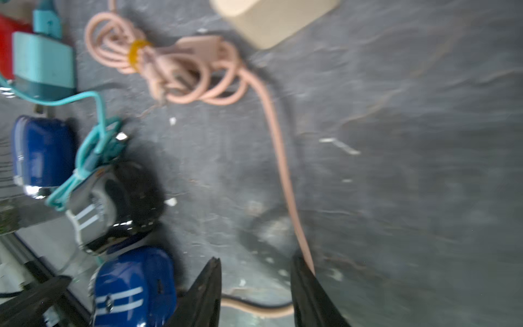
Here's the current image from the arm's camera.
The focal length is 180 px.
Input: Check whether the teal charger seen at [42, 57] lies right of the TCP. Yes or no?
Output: no
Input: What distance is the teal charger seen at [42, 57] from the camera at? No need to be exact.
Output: 145 mm
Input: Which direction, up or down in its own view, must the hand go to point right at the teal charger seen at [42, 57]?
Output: up
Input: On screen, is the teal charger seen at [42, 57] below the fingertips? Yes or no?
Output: no
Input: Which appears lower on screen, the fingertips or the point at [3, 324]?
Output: the point at [3, 324]
